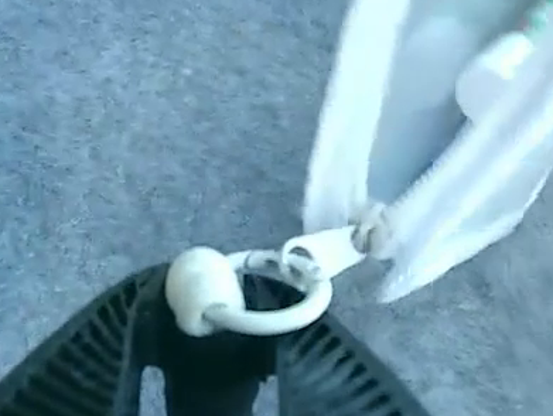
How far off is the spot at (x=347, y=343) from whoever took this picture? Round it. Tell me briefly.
In camera coordinates, the spot at (x=347, y=343) has a depth of 4 in.

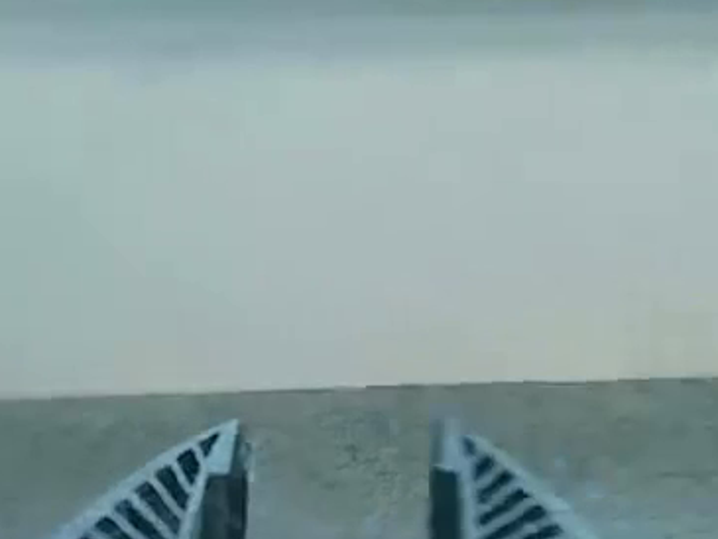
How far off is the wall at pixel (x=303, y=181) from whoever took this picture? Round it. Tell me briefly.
In camera coordinates, the wall at pixel (x=303, y=181) has a depth of 19 in.

